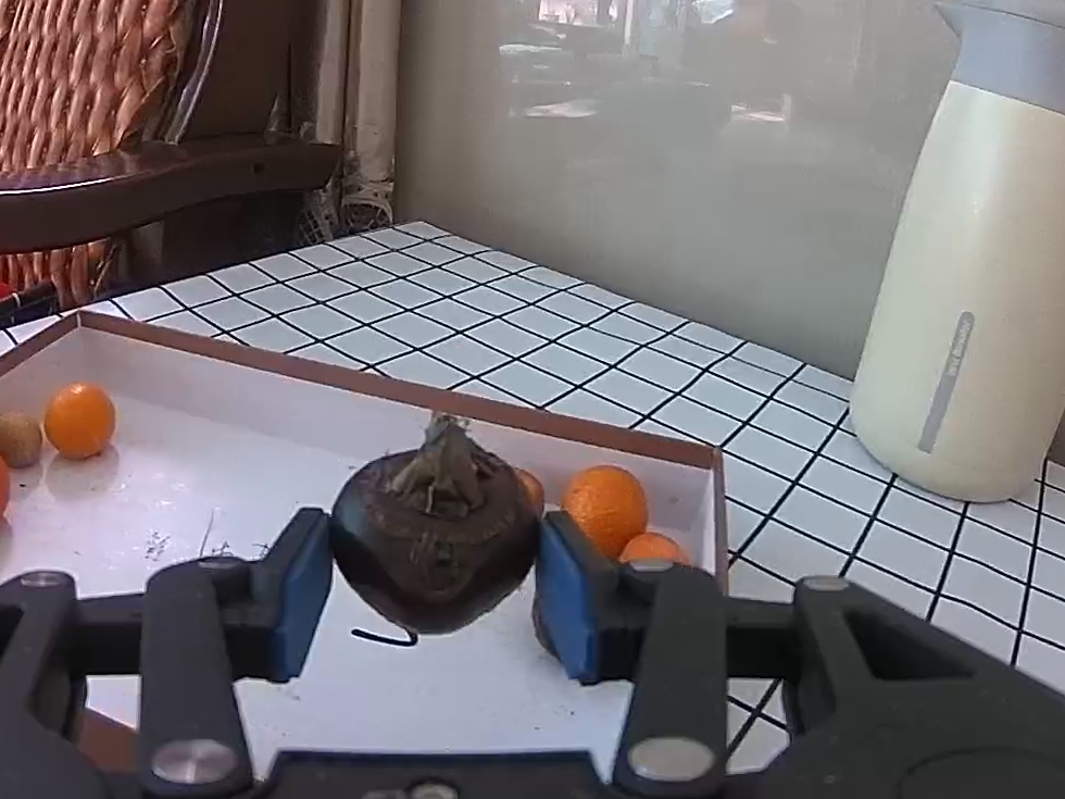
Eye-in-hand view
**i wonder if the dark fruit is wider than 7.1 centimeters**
No

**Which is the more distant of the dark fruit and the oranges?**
The oranges

